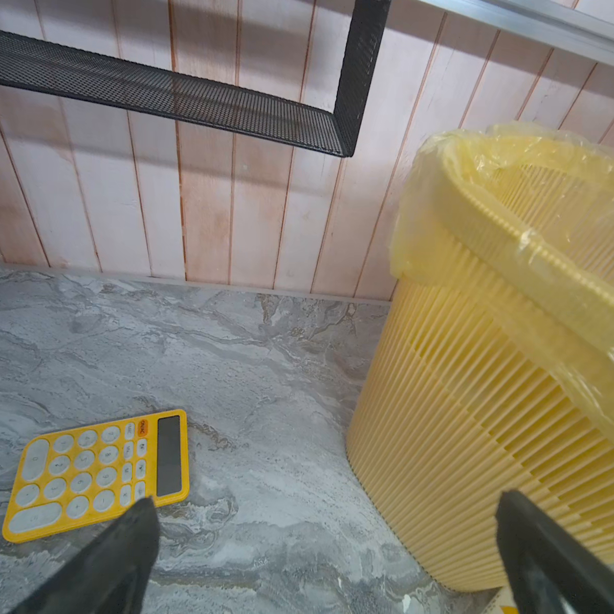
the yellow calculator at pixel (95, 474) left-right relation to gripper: left
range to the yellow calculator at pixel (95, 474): 30.6 cm
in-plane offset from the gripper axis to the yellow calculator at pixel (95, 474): 20.7 cm left; 16.9 cm down
